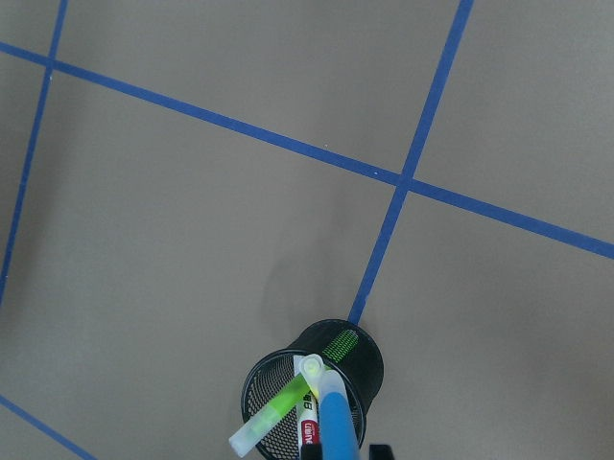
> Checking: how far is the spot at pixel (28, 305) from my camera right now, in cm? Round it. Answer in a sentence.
The spot at pixel (28, 305) is at a depth of 51 centimetres.
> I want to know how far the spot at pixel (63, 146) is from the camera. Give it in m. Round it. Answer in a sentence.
From where the picture was taken, the spot at pixel (63, 146) is about 0.48 metres away.
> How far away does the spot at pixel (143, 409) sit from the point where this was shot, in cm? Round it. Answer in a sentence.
The distance between the lens and the spot at pixel (143, 409) is 46 centimetres.
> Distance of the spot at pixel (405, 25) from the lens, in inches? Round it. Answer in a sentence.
The spot at pixel (405, 25) sits 14 inches from the camera.
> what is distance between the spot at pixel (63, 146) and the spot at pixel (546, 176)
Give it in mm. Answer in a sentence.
Going straight from the spot at pixel (63, 146) to the spot at pixel (546, 176) covers 472 millimetres.
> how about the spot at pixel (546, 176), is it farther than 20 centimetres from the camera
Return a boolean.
true
